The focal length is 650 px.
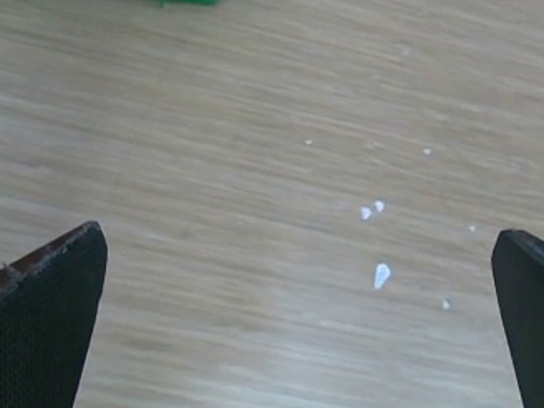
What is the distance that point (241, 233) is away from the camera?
41.0 centimetres

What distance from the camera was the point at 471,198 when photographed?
42.9cm

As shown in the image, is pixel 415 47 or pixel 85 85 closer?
pixel 85 85

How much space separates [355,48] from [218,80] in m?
0.097

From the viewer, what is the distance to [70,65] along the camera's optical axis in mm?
415

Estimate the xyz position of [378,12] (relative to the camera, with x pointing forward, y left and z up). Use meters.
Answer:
(0.444, -0.075, 0.134)

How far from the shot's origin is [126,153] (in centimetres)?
41.0

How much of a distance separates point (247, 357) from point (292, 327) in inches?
1.26

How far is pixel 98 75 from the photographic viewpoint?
41.6cm

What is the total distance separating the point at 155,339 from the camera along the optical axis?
39.5cm

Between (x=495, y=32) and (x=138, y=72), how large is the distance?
25.1cm

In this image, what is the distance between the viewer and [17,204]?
0.399m

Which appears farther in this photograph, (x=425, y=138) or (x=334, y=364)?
(x=425, y=138)

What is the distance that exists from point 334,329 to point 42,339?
0.304 metres

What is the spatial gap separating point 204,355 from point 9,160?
16.6 centimetres

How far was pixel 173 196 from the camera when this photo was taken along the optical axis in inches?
16.11

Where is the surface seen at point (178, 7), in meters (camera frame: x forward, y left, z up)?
(0.428, 0.062, 0.130)

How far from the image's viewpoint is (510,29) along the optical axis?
1.488 feet

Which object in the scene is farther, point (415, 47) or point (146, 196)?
point (415, 47)

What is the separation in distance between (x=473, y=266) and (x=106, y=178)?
240mm

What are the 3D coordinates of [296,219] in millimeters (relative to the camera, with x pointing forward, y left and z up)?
(415, -16, -10)
